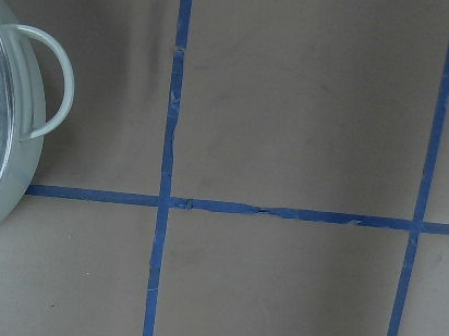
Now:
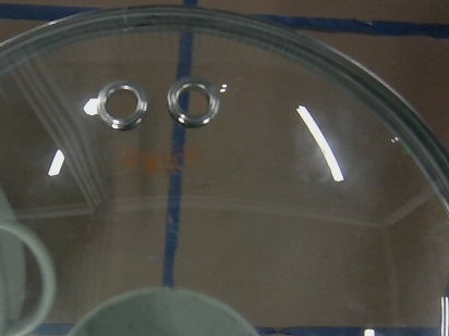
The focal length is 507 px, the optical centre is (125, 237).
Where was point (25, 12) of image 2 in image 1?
out of view
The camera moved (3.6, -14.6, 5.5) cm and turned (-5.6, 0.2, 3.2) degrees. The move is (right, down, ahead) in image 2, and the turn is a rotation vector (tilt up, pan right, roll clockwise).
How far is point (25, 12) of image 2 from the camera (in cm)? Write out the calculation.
In image 1: out of view, so can't triangulate
Depth by eye ~ 33.9 cm
